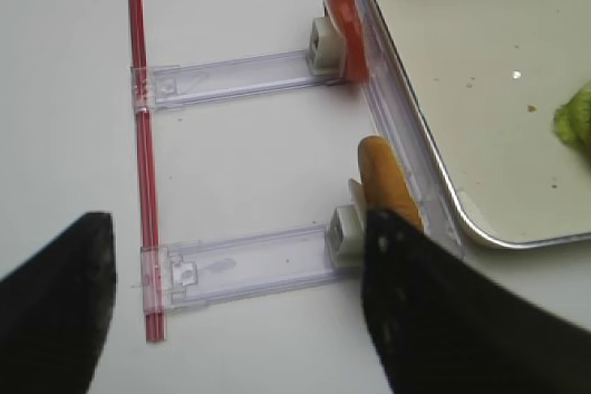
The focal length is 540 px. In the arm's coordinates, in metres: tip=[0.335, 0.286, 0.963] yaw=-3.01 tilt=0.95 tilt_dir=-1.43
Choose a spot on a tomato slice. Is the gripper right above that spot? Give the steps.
Tomato slice: pixel (345, 19)
Spot straight below the gripper: (239, 385)
Offset right in the picture ~ 0.072 m
Offset up in the picture ~ 0.208 m
Picture right, in the arm's axes = (cos(yaw), sin(yaw)) = (cos(-3.01), sin(-3.01)) = (-0.991, -0.131)
Picture up, in the arm's axes = (-sin(yaw), cos(yaw)) = (0.131, -0.991)
Move = offset right * picture right + offset up * picture up = 0.072 * (-0.991, -0.131) + 0.208 * (0.131, -0.991) = (-0.044, -0.216) m
Goal = tip + move = (0.335, 0.286) + (-0.044, -0.216) = (0.291, 0.070) m
Length of the move = sqrt((-0.044)**2 + (-0.216)**2) = 0.220 m
Lined up (within 0.02 m)? 0.220 >= 0.02, so no
